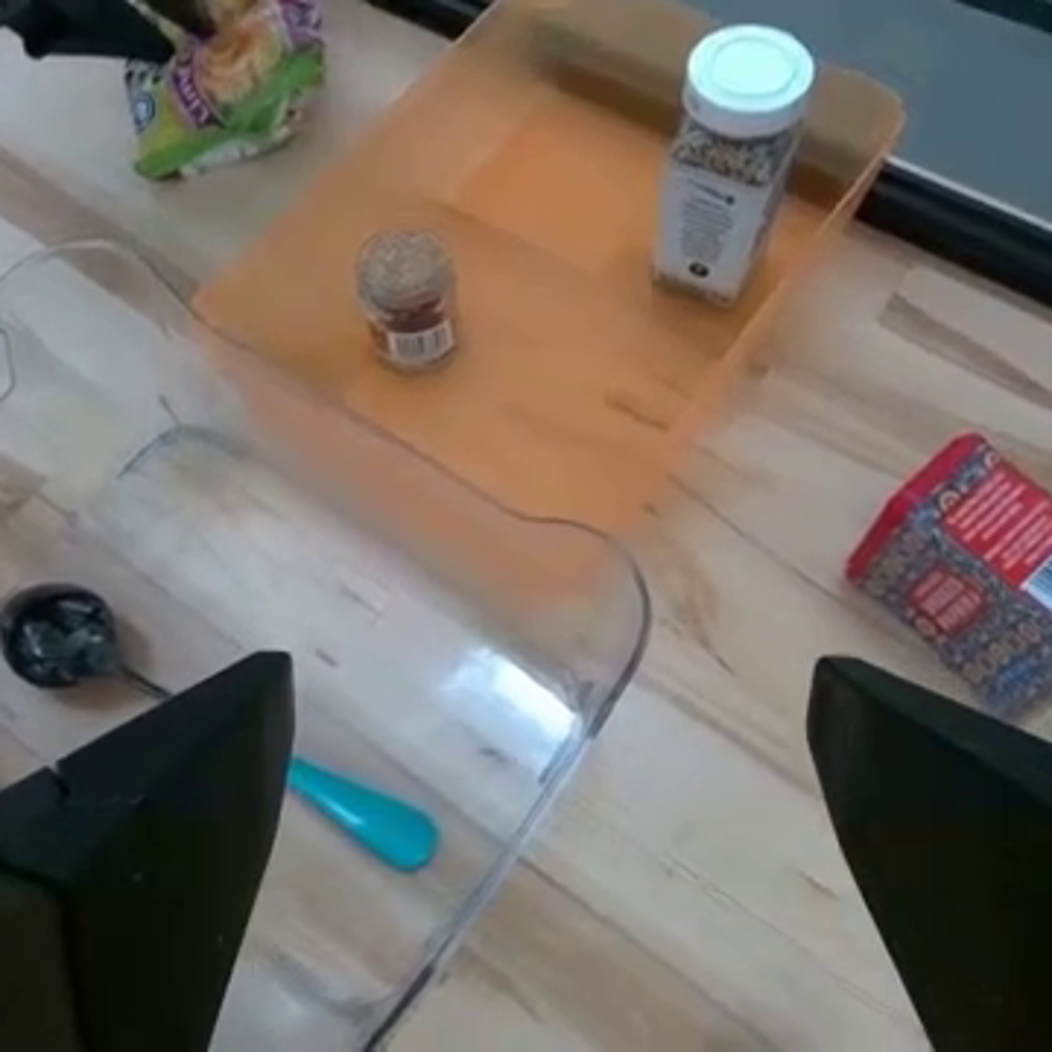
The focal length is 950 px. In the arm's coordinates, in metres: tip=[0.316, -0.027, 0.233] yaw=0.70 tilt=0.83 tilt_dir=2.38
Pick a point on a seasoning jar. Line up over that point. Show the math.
Seasoning jar: at (401, 267)
Spot straight below the gripper: (572, 899)
Gap right in the picture ≈ -0.059 m
Gap up in the picture ≈ 0.236 m
Picture right, in the arm's axes = (cos(yaw), sin(yaw)) = (cos(0.70), sin(0.70)) = (0.765, 0.644)
Picture up, in the arm's axes = (-sin(yaw), cos(yaw)) = (-0.644, 0.765)
Move = gap right × picture right + gap up × picture up = -0.059 × (0.765, 0.644) + 0.236 × (-0.644, 0.765) = (-0.197, 0.143) m
Goal = tip + move = (0.316, -0.027) + (-0.197, 0.143) = (0.119, 0.116) m
Distance to move = √((-0.197)² + 0.143²) = 0.243 m
Lined up before the move (within 0.02 m)? 0.243 ≥ 0.02, so no
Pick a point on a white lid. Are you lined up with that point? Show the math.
White lid: at (746, 68)
Spot straight below the gripper: (572, 899)
Gap right in the picture ≈ 0.075 m
Gap up in the picture ≈ 0.270 m
Picture right, in the arm's axes = (cos(yaw), sin(yaw)) = (cos(0.70), sin(0.70)) = (0.765, 0.644)
Picture up, in the arm's axes = (-sin(yaw), cos(yaw)) = (-0.644, 0.765)
Move = gap right × picture right + gap up × picture up = 0.075 × (0.765, 0.644) + 0.270 × (-0.644, 0.765) = (-0.117, 0.255) m
Goal = tip + move = (0.316, -0.027) + (-0.117, 0.255) = (0.199, 0.228) m
Distance to move = √((-0.117)² + 0.255²) = 0.281 m
Lined up (within 0.02 m)? 0.281 ≥ 0.02, so no
